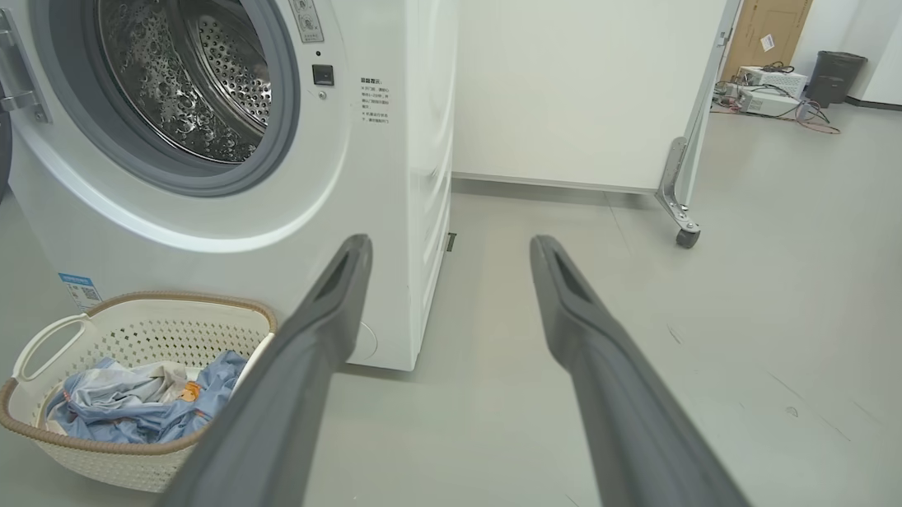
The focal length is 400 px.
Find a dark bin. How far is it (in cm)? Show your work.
Pixel: (840, 65)
Endpoints: (813, 73), (852, 84)
Size in the image = √((852 − 813)² + (84 − 73)²) = 41 px
Physical size ≈ 22.3 cm
Distance = focal length × physical size ÷ size in the image = 400 × 22.3 ÷ 41 = 217.6 cm
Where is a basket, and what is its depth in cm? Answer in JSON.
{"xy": [144, 328], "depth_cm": 59.3}
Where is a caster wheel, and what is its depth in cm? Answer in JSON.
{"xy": [686, 238], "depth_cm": 96.6}
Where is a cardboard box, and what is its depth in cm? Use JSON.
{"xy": [774, 10], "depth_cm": 235.9}
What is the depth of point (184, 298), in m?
0.578
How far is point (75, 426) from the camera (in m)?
0.456
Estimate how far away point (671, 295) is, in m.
0.827
